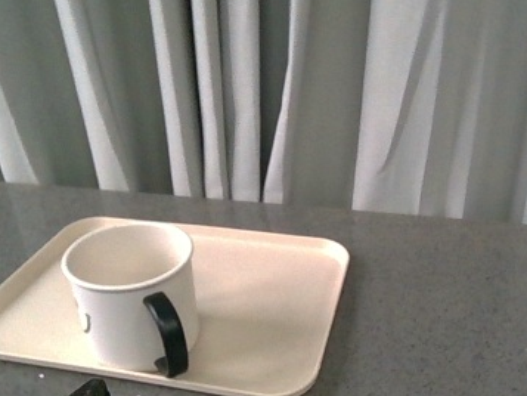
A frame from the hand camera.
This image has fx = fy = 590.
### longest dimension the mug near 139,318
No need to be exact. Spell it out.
Twelve centimetres.

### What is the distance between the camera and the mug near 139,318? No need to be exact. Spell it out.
Forty-two centimetres.

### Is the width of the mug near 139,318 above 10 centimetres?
Nope.

